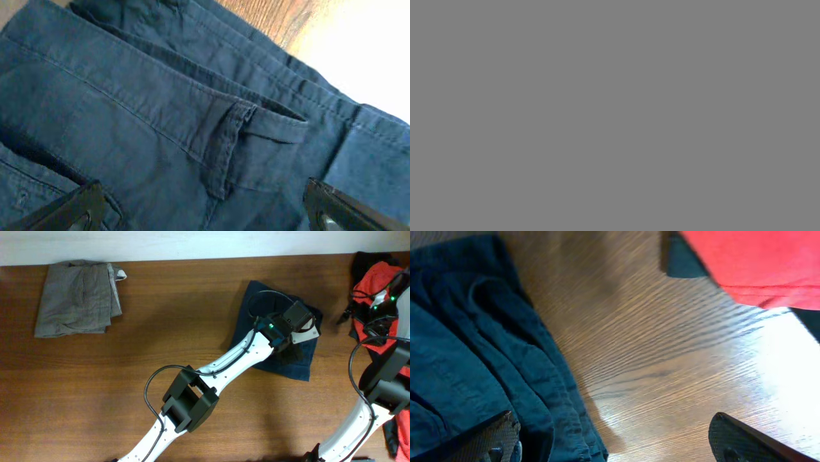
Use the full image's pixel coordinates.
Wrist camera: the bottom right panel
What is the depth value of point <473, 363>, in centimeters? 19.1
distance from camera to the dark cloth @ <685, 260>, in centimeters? 12.8
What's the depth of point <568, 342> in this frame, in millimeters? 189
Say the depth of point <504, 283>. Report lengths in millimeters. 166
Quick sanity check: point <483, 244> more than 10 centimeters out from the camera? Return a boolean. true
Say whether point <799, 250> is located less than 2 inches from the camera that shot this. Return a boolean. false
